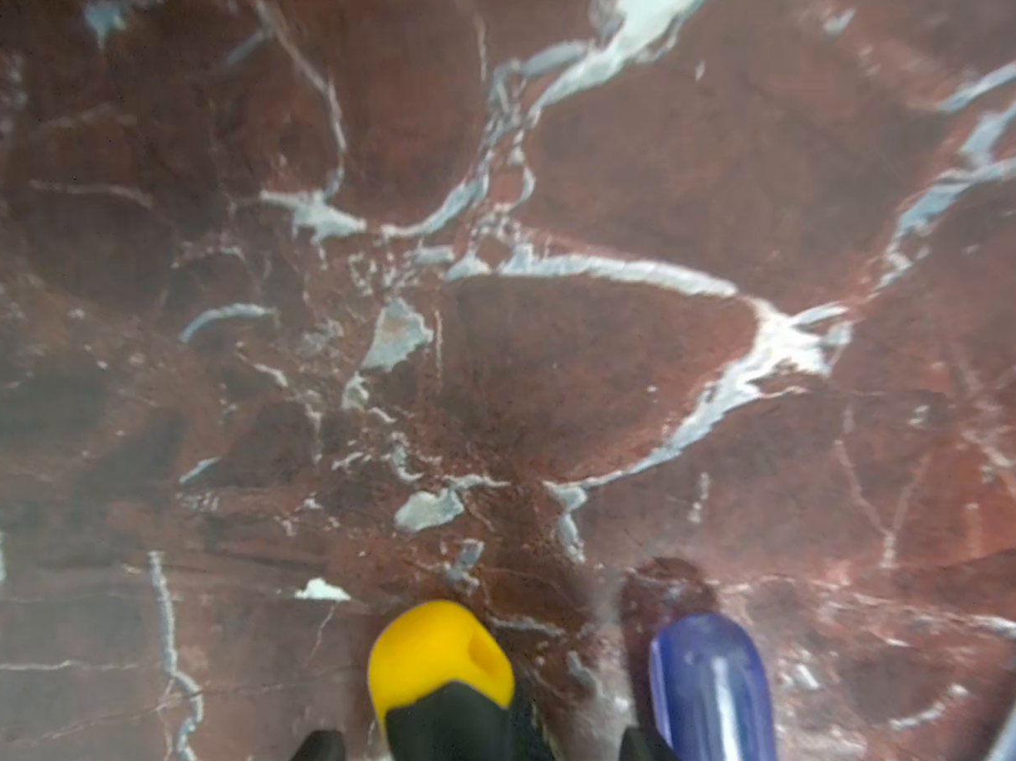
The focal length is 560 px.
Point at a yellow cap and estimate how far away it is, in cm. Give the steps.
Pixel: (434, 647)
Edges: (368, 665), (502, 650)
Apparent size = √((502 − 368)² + (665 − 650)²) = 135 px
Physical size ≈ 2.2 cm
Distance from the camera = focal length × physical size ÷ apparent size = 560 × 2.2 ÷ 135 = 9.1 cm
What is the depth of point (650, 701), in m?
0.111
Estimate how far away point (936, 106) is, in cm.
10.1
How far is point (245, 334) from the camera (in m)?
0.106
